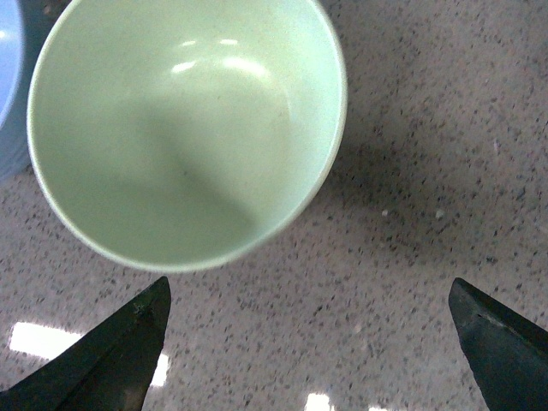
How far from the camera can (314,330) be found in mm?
176

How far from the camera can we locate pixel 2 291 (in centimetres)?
20.9

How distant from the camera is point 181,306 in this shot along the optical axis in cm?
18.9

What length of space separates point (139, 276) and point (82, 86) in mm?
104

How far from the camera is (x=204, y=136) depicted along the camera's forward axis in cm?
19.2

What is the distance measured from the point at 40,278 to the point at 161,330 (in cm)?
15.8

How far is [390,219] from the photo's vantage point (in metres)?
0.17

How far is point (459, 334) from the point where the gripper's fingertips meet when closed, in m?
0.05

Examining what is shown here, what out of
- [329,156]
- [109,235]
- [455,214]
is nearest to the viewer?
[329,156]

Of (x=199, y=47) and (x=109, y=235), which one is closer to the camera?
(x=109, y=235)

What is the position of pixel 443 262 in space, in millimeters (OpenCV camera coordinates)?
(83, 26, 168)

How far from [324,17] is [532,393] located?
0.13 meters

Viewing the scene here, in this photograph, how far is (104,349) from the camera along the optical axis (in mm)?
68

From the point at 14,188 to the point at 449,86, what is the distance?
0.26 metres

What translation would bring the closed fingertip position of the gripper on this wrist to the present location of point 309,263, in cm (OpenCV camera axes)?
(1.0, 0.6, 7.8)

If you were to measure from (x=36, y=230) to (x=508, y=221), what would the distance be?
0.26m

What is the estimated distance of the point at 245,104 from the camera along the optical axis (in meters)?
0.19

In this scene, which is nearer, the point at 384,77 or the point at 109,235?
the point at 109,235

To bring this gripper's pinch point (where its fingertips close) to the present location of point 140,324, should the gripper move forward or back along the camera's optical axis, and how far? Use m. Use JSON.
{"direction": "back", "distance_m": 0.020}

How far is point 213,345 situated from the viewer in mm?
185

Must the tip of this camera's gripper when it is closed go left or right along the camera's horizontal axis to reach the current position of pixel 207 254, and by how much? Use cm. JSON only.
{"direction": "left", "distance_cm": 3.4}

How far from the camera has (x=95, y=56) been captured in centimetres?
15.9

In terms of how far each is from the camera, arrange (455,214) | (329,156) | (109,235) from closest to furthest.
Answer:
(329,156) < (109,235) < (455,214)

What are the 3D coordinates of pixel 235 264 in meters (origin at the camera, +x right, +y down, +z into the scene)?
(-0.021, 0.030, 0.185)

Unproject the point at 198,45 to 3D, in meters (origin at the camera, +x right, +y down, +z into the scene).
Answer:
(-0.040, -0.086, 0.179)

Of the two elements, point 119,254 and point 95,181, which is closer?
point 119,254

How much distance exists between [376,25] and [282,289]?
0.15 m
